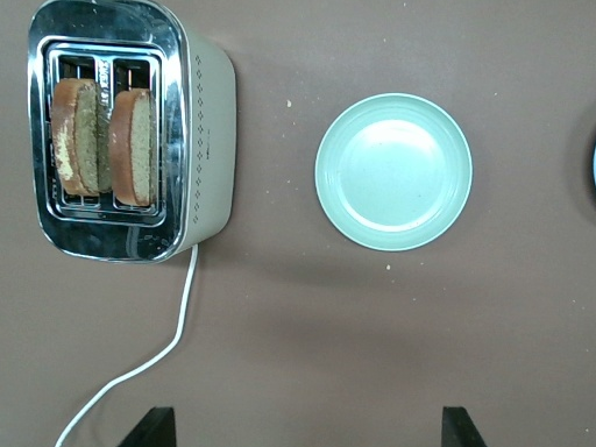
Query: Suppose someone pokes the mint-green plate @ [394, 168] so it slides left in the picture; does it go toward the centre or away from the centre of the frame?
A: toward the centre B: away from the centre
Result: A
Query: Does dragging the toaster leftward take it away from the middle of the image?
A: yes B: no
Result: A
